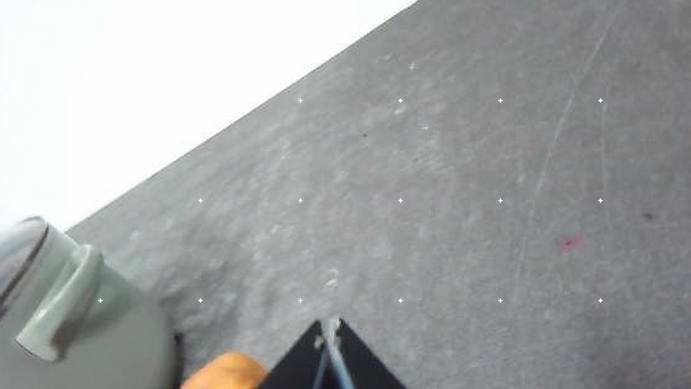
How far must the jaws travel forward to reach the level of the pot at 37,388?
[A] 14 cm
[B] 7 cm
[A] 14 cm
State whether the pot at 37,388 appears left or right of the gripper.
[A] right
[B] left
[B] left
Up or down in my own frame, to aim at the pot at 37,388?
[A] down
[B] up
[A] down
